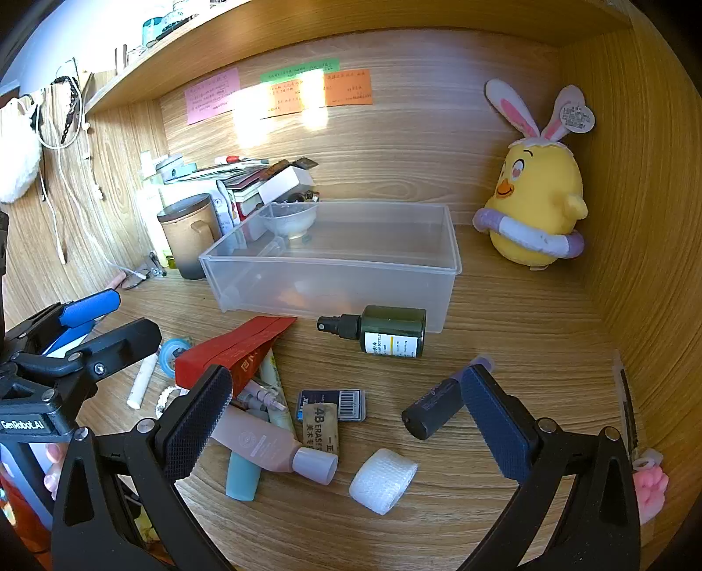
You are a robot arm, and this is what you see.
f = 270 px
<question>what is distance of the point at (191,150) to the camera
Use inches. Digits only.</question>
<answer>18.2</answer>
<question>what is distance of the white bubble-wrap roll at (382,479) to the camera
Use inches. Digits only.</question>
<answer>4.6</answer>
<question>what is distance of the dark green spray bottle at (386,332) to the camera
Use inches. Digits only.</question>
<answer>8.2</answer>
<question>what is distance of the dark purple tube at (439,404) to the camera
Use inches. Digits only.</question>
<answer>6.3</answer>
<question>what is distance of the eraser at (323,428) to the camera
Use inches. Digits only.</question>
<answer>6.5</answer>
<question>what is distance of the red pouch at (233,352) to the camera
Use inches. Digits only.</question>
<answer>7.6</answer>
